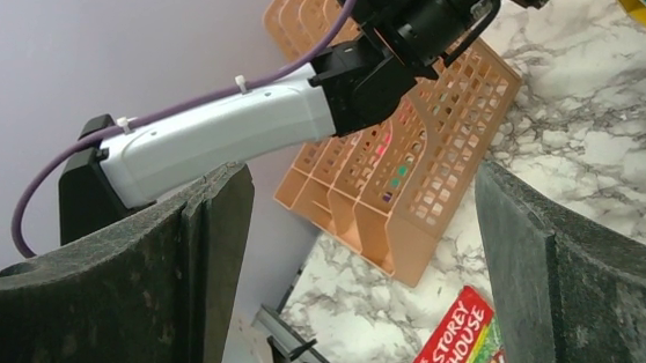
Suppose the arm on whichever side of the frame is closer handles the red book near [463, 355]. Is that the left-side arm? no
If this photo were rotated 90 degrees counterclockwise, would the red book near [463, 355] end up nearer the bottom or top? top
